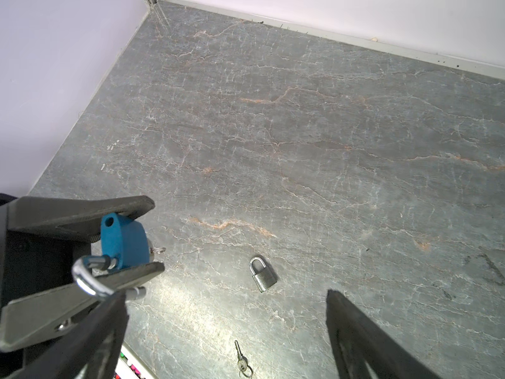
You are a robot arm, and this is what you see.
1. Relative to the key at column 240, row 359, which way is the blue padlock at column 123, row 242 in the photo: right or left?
Left.
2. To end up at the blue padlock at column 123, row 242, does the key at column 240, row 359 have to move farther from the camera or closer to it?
Closer.
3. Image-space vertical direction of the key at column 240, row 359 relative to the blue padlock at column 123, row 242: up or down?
Down.
